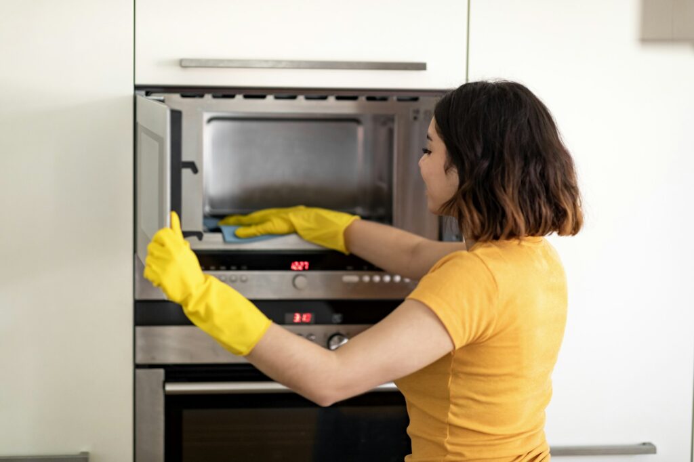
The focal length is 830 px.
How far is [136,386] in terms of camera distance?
152 centimetres

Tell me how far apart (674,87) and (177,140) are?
97cm

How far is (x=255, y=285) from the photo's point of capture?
5.03 ft

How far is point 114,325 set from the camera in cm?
150

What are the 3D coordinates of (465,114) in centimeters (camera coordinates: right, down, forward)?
(16, -16, 115)

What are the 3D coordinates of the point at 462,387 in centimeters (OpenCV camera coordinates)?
(16, 21, 113)

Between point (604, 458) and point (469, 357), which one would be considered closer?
point (469, 357)

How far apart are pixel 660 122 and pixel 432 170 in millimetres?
639

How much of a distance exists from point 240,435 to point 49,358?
37 cm

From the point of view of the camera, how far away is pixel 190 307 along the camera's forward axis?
41.1 inches

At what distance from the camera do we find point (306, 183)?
64.5 inches

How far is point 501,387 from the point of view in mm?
1133

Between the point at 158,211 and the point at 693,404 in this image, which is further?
the point at 693,404

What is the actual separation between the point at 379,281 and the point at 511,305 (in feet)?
1.65

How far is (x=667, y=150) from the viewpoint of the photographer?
1604mm

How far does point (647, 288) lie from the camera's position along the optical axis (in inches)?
64.0

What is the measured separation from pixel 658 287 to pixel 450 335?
2.48 feet

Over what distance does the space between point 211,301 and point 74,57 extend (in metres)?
0.64

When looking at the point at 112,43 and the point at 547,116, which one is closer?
the point at 547,116

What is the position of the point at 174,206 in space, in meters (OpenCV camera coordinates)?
(-0.25, -0.04, 1.23)

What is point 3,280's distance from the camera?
4.82 ft
